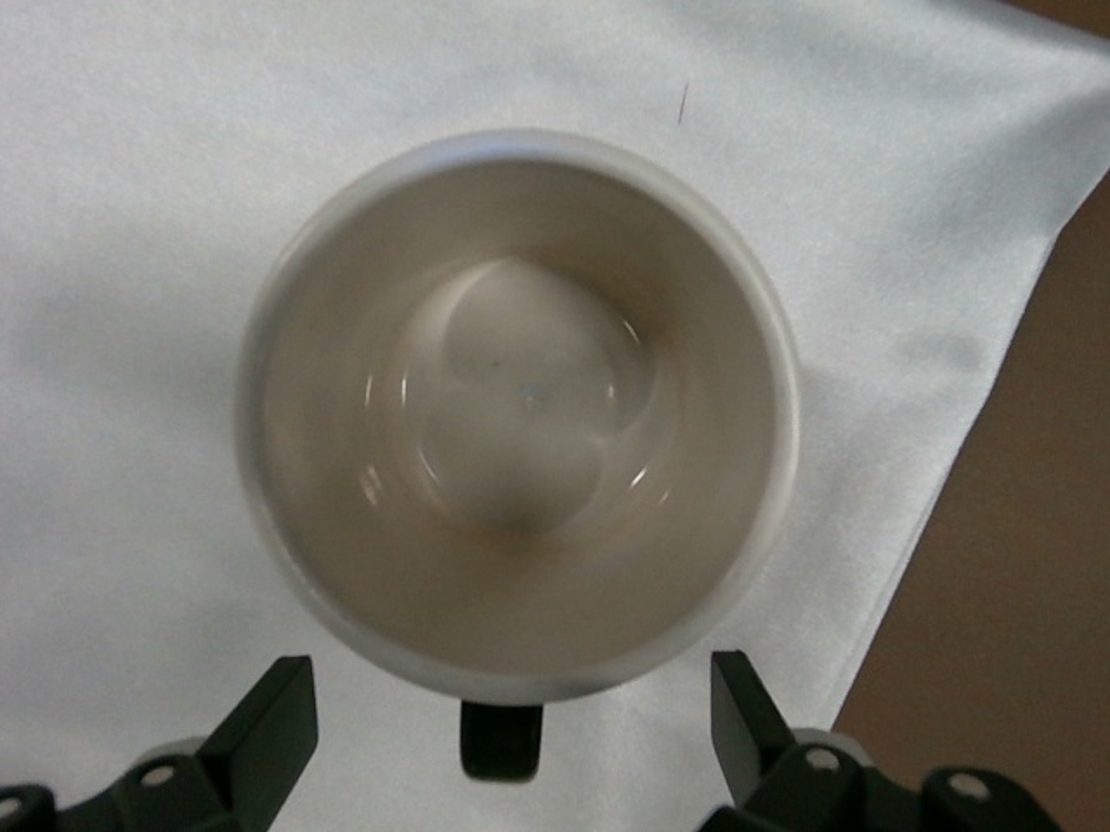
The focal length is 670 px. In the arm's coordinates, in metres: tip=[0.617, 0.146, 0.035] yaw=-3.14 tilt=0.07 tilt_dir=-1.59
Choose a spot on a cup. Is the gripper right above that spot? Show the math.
Cup: pixel (517, 441)
Spot straight below the gripper: (520, 619)
Gap right in the picture ~ 0.000 m
Gap up in the picture ~ 0.052 m
Picture right, in the arm's axes = (cos(yaw), sin(yaw)) = (cos(-3.14), sin(-3.14)) = (-1.000, -0.002)
Picture up, in the arm's axes = (-sin(yaw), cos(yaw)) = (0.002, -1.000)
Move = gap right * picture right + gap up * picture up = 0.000 * (-1.000, -0.002) + 0.052 * (0.002, -1.000) = (0.000, -0.052) m
New position = tip + move = (0.617, 0.146) + (0.000, -0.052) = (0.617, 0.094) m
Length of the move = sqrt(0.000**2 + (-0.052)**2) = 0.052 m
Lined up (within 0.02 m)? 0.052 >= 0.02, so no
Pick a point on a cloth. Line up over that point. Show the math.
Cloth: pixel (899, 155)
Spot straight below the gripper: (520, 619)
Gap right in the picture ~ 0.110 m
Gap up in the picture ~ 0.133 m
Picture right, in the arm's axes = (cos(yaw), sin(yaw)) = (cos(-3.14), sin(-3.14)) = (-1.000, -0.002)
Picture up, in the arm's axes = (-sin(yaw), cos(yaw)) = (0.002, -1.000)
Move = gap right * picture right + gap up * picture up = 0.110 * (-1.000, -0.002) + 0.133 * (0.002, -1.000) = (-0.110, -0.133) m
New position = tip + move = (0.617, 0.146) + (-0.110, -0.133) = (0.507, 0.013) m
Length of the move = sqrt((-0.110)**2 + (-0.133)**2) = 0.173 m
Lined up before the move (within 0.02 m)? 0.173 >= 0.02, so no
